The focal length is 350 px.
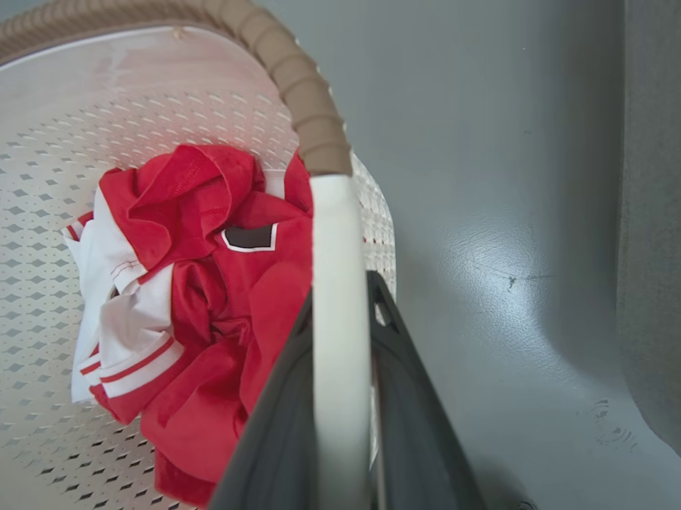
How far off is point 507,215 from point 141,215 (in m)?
0.230

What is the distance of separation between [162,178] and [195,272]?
0.057 meters

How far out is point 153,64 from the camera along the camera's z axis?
13.8 cm

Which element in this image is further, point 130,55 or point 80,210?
point 80,210

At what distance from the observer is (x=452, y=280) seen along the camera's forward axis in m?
0.241

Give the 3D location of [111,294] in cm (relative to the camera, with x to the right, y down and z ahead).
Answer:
(-14.1, 2.4, 20.9)

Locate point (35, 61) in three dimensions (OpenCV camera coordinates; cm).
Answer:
(-12.4, -7.9, 13.3)

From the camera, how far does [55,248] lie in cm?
23.4

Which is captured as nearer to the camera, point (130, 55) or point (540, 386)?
point (130, 55)

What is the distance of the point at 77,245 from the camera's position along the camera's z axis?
23.1cm

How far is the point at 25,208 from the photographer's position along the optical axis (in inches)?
8.38

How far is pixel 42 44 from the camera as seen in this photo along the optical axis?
0.124m

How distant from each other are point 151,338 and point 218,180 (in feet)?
0.325

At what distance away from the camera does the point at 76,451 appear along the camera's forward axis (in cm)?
20.7

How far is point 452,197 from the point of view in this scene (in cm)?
24.1

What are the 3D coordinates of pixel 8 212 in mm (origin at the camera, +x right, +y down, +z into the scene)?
(-210, -27, 207)

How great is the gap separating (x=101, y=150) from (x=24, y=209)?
67 millimetres

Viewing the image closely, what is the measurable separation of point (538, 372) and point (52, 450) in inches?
12.19

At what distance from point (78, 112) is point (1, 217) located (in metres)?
0.099

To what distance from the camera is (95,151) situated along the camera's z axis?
0.206 metres

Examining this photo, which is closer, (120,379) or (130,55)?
(130,55)
